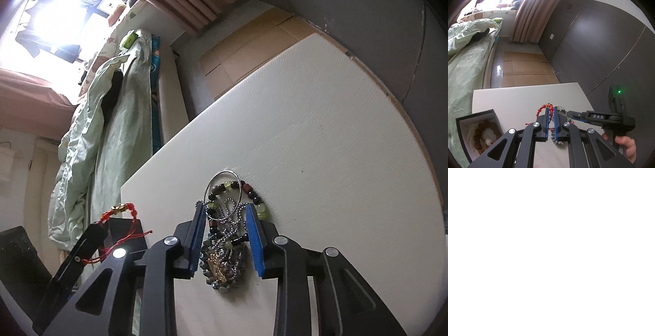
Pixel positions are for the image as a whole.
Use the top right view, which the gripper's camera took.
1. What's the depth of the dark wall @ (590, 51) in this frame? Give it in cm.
62.9 cm.
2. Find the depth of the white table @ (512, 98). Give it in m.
0.210 m.
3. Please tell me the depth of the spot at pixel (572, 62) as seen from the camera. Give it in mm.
833 mm.
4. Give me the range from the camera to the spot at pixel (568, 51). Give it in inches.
33.8 in.
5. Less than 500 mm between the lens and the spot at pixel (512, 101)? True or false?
True.
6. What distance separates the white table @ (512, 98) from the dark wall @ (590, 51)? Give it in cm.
73.9 cm.
